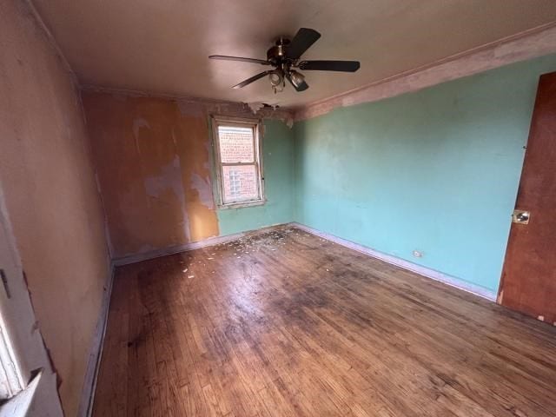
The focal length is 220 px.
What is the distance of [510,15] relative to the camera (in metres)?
1.58

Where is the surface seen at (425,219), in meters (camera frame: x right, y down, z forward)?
(1.79, 0.13, 2.67)

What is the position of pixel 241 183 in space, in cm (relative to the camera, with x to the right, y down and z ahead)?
(-71, -48, 423)

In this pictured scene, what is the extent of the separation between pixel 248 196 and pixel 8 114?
3.40 m

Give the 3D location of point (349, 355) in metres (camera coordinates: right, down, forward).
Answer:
(0.53, 1.10, 1.63)

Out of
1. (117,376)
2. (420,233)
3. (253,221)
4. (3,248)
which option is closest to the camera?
(3,248)

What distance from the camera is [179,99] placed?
11.1 feet

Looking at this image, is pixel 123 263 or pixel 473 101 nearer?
pixel 473 101

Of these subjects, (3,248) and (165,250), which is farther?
(165,250)

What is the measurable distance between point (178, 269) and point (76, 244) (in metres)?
1.59

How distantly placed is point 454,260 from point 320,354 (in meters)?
1.92

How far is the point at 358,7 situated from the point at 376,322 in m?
2.46

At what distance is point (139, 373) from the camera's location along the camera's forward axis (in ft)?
5.03

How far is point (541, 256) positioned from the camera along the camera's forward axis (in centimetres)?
188

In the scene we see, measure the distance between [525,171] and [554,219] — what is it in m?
0.44

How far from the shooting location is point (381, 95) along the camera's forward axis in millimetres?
2920

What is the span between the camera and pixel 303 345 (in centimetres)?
174

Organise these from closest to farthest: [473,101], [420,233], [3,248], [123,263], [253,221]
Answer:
[3,248] → [473,101] → [420,233] → [123,263] → [253,221]

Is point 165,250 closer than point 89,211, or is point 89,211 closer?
point 89,211

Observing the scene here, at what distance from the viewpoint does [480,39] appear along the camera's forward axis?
1897mm

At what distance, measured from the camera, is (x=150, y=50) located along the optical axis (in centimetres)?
198

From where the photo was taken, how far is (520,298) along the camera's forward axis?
6.63 feet

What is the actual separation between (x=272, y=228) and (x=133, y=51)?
138 inches
